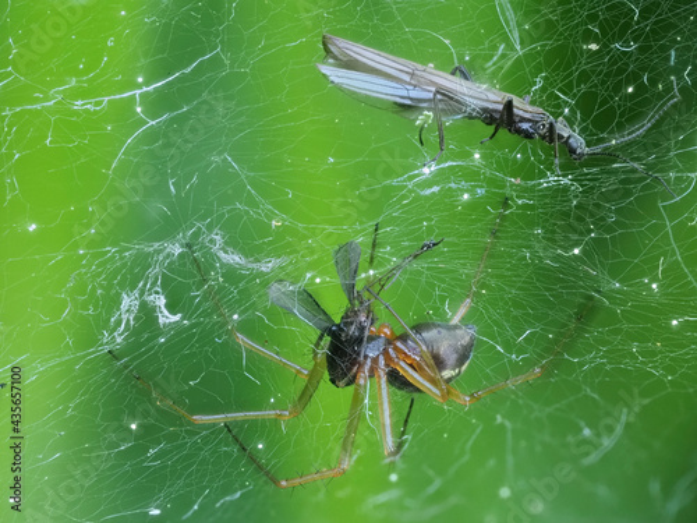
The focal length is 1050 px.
From the spider at (364, 357) to the surface at (527, 20) it is 0.013 m.
Between the surface at (286, 361) and the surface at (207, 176), the distance is 0.007 m.
The range from the camera to the spider is 0.033 m.
The estimated depth of the surface at (534, 122) from the camera is 0.034 m.
